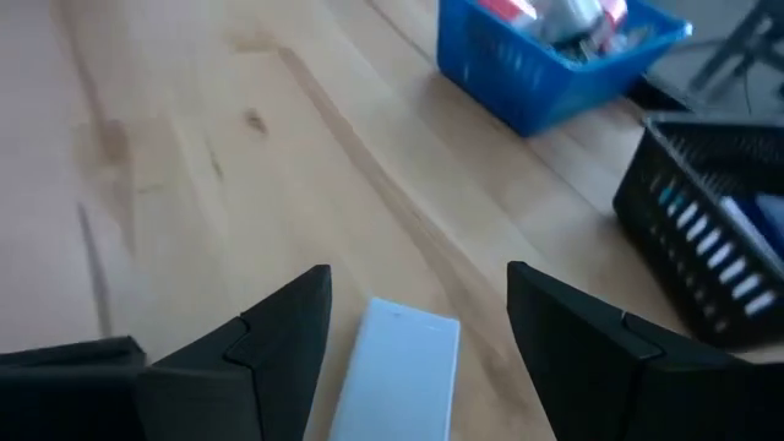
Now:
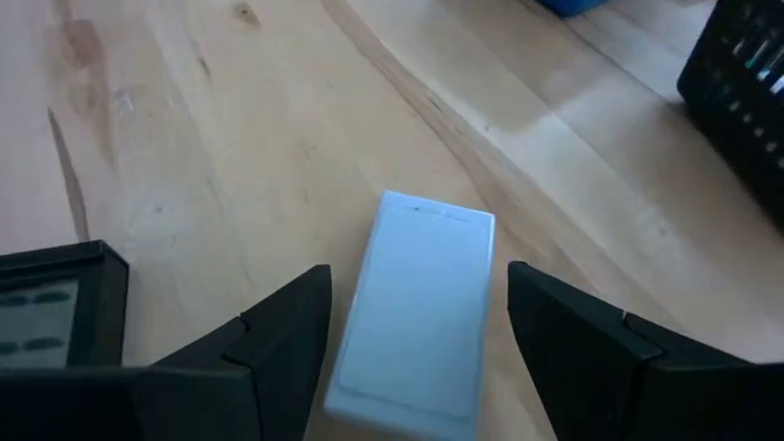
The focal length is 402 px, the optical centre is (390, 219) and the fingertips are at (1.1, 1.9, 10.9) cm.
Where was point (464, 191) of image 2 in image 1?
[437, 297]
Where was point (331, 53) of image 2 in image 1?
[328, 162]
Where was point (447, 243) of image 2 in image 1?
[421, 347]
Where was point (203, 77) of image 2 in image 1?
[217, 179]
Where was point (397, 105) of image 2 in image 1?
[381, 213]
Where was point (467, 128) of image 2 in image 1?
[440, 235]
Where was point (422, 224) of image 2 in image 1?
[401, 327]
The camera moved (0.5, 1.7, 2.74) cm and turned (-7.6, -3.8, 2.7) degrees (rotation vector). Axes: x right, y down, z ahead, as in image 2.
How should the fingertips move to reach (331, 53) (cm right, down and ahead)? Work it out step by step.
Match in image 1: (328, 162)
Lens distortion: small
Without the rotation = (328, 162) rotated by (7.6, 3.8, -2.7) degrees = (350, 109)
Disparity in y = 109 − 53 = 56 px
Pixels from centre = 109 − 219 = -110 px
Depth = (focal length × move down − pixels from centre × move ahead) / disparity = (402 × 1.7 − (-110) × 2.74) / 56 = (683.4 − (-301.4)) / 56 = 984.8 / 56 = 17.6 cm
Right of the camera = (x − centre x) × depth / focal length = (331 − 390) × 17.6 / 402 = -2.6 cm
Down from the camera = (y − centre y) × depth / focal length = (53 − 219) × 17.6 / 402 = -7.3 cm
Offset = (right, down, depth) − fingertips = (-2.6, -7.3, 17.6) − (1.1, 1.9, 10.9) = (-3.7, -9.2, 6.7) cm
Between the fingers? no
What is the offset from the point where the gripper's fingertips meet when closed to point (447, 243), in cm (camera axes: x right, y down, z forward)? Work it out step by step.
Match in image 1: (421, 347)
Lens distortion: small
Without the rotation = (421, 347) rotated by (7.6, 3.8, -2.7) degrees = (451, 289)
Disparity in y = 289 − 243 = 46 px
Pixels from centre = 289 − 219 = 70 px
Depth = (focal length × move down − pixels from centre × move ahead) / disparity = (402 × 1.7 − 70 × 2.74) / 46 = (683.4 − 191.8) / 46 = 491.6 / 46 = 10.7 cm
Right of the camera = (x − centre x) × depth / focal length = (447 − 390) × 10.7 / 402 = 1.5 cm
Down from the camera = (y − centre y) × depth / focal length = (243 − 219) × 10.7 / 402 = 0.6 cm
Offset = (right, down, depth) − fingertips = (1.5, 0.6, 10.7) − (1.1, 1.9, 10.9) = (0.4, -1.3, -0.2) cm
Between the fingers? maybe
